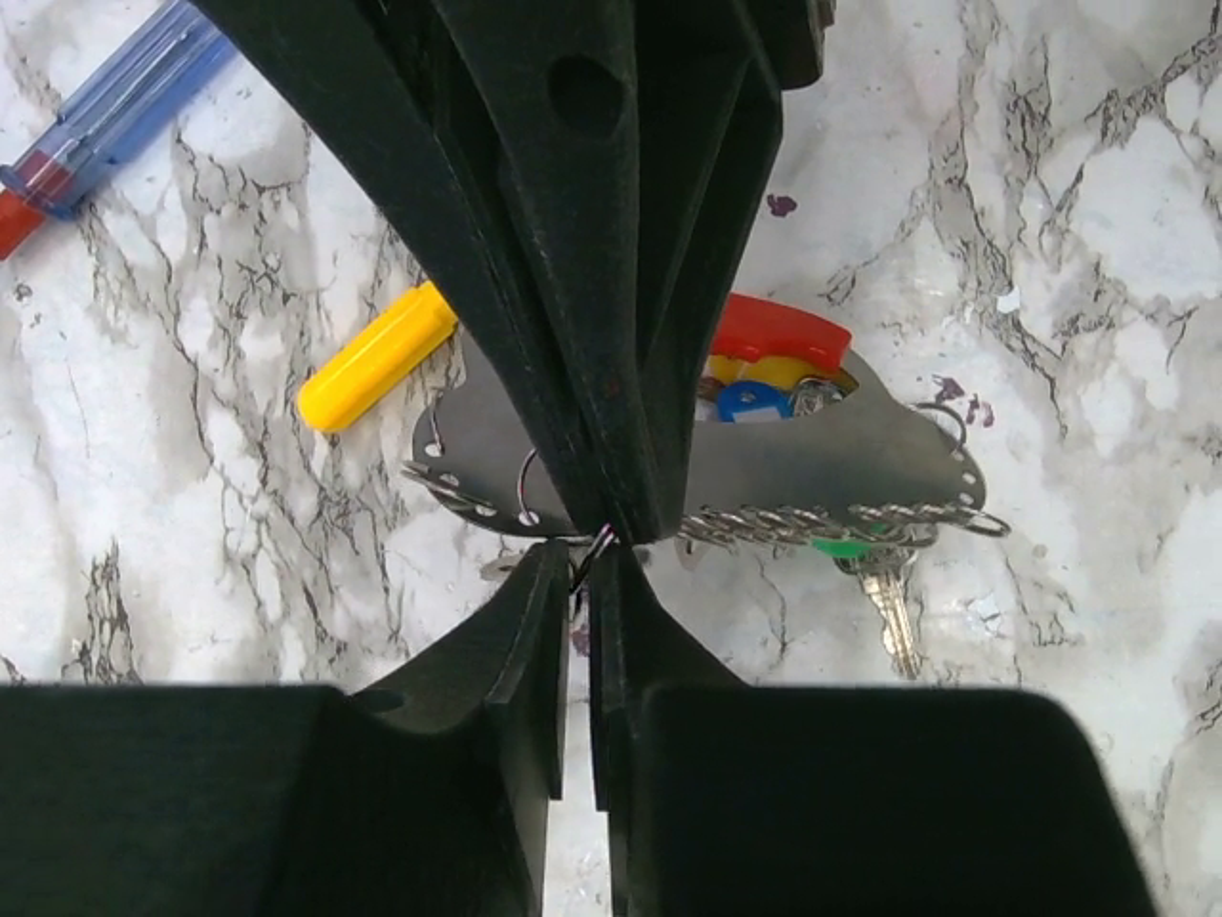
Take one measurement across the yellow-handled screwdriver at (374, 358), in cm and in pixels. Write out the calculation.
True span ≈ 1.8 cm
Edges: (356, 338), (395, 382)
Span in pixels = √((395 - 356)² + (382 - 338)²) = 59 px
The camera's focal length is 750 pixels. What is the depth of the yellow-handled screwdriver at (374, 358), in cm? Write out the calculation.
Depth = focal length × true span / span in pixels = 750 × 1.8 / 59 = 22.9 cm
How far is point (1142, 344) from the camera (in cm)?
22.3
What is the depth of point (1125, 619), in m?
0.217
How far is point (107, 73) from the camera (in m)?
0.259
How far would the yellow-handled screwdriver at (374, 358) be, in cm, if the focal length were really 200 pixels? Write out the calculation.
Depth = focal length × true span / span in pixels = 200 × 1.8 / 59 = 6.1 cm
